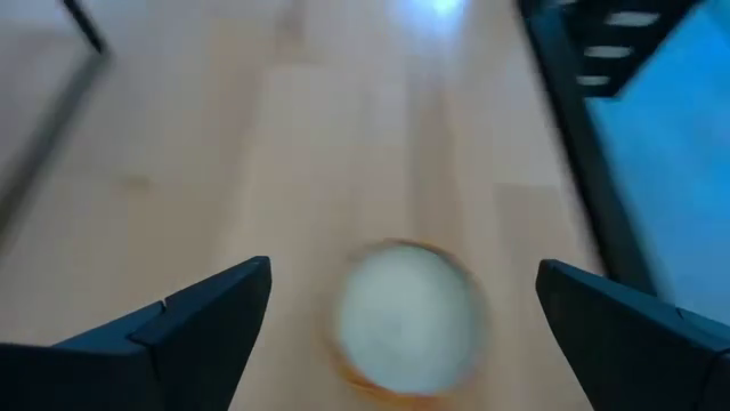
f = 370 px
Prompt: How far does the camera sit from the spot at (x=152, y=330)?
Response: Around 6.2 cm.

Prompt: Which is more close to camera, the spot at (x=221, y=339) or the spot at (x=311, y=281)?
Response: The spot at (x=221, y=339).

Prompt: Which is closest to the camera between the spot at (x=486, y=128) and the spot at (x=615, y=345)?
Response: The spot at (x=615, y=345).

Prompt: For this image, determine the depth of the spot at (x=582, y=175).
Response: Around 22.0 cm.

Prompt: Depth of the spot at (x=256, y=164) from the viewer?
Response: Around 20.9 cm.

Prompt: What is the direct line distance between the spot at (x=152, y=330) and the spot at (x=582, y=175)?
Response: Around 23.2 cm.

